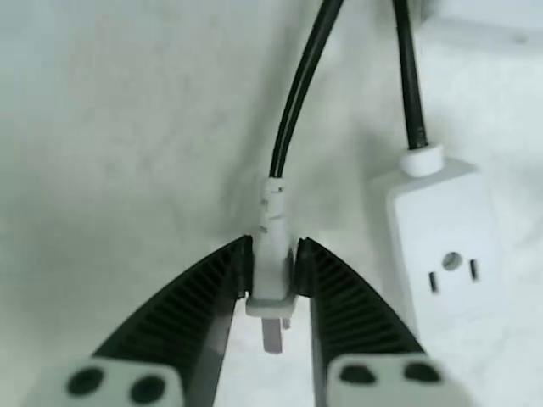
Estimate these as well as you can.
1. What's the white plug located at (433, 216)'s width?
It's about 3.6 cm across.
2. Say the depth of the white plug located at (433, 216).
About 10.6 cm from the camera.
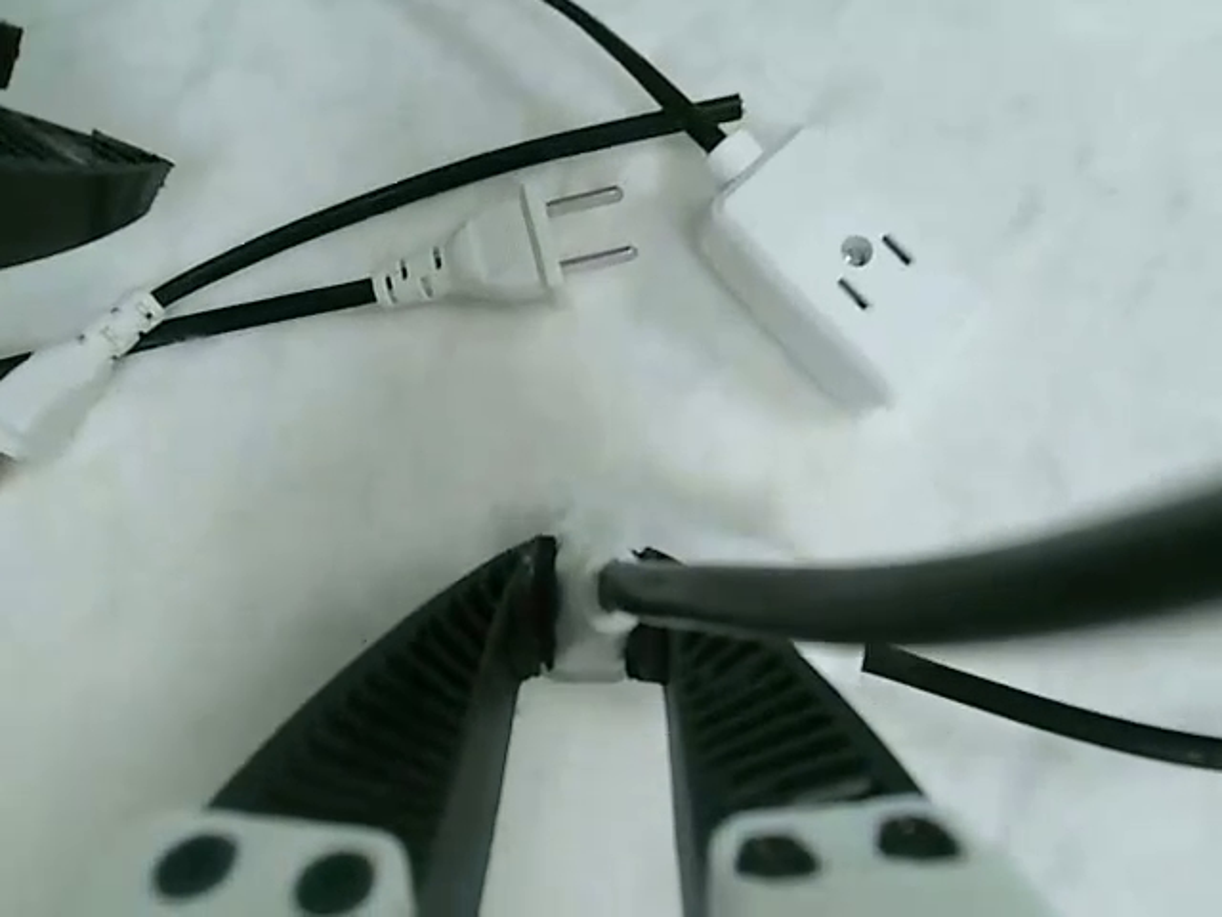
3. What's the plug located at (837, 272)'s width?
It's about 3.3 cm across.
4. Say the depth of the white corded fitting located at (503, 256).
About 17.7 cm from the camera.
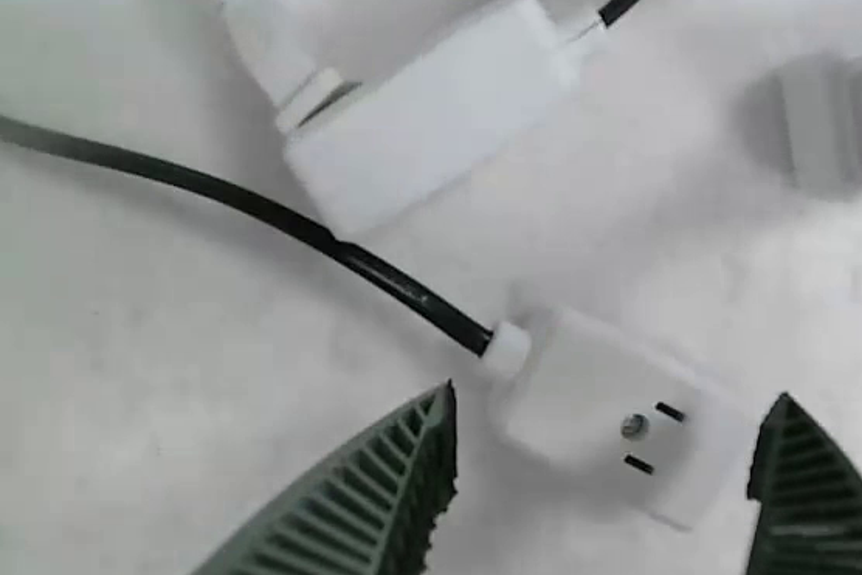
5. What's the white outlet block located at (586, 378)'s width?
It's about 2.8 cm across.
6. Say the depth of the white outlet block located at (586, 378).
About 13.8 cm from the camera.
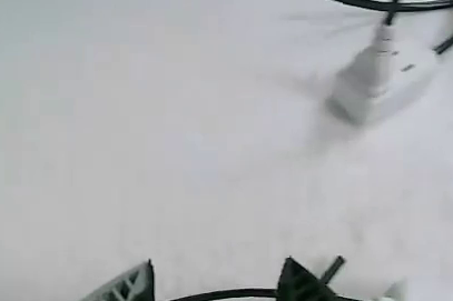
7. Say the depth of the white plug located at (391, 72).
About 27.8 cm from the camera.
